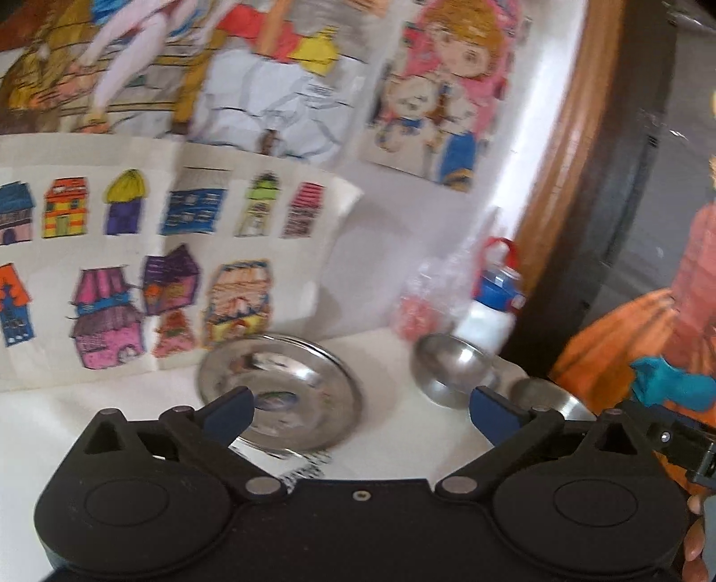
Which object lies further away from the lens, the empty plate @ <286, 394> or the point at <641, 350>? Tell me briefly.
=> I think the point at <641, 350>.
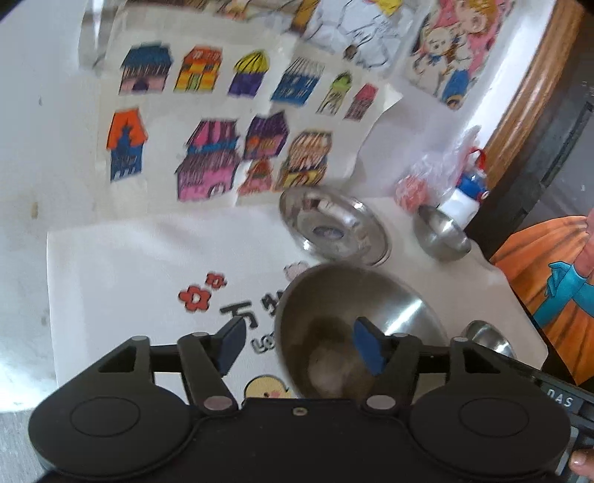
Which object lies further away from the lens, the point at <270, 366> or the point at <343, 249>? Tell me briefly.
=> I think the point at <343, 249>.
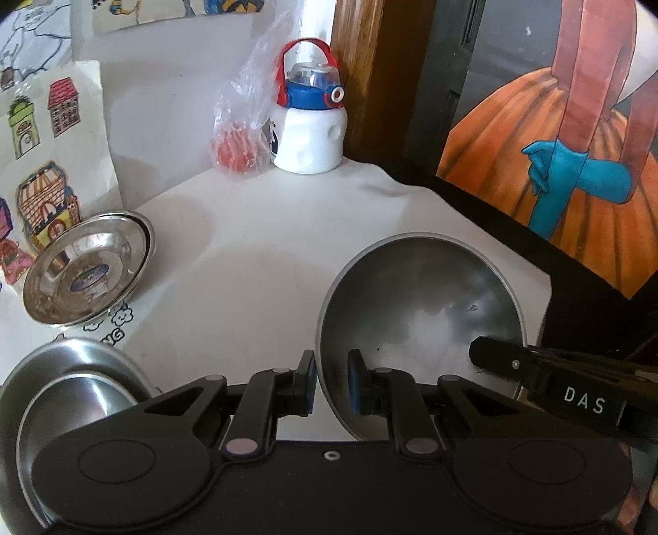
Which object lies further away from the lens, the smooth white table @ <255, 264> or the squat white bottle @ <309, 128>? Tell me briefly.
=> I think the squat white bottle.
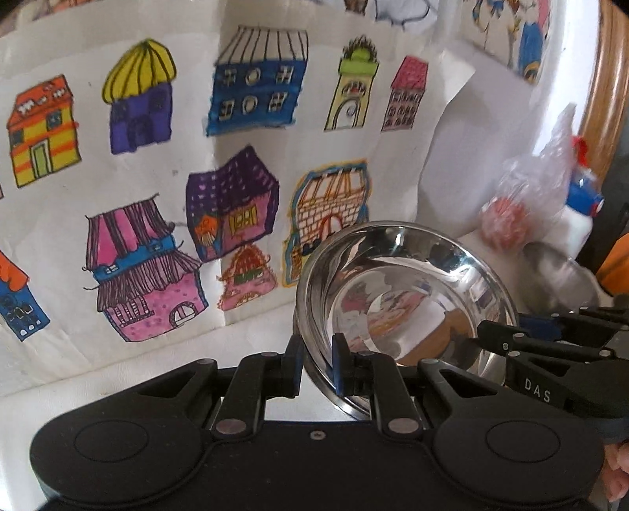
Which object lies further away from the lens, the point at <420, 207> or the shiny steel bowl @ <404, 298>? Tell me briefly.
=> I think the point at <420, 207>.
